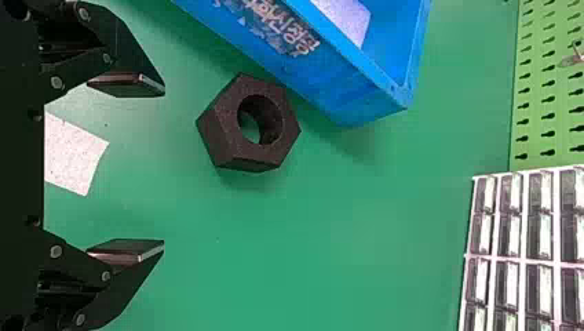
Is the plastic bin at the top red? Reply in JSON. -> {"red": false, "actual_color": "blue"}
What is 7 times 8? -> Seven times eight is 56.
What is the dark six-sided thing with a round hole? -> A hex nut
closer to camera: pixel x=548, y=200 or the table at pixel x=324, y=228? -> The table at pixel x=324, y=228.
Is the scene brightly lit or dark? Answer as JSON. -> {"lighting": "brightly lit"}
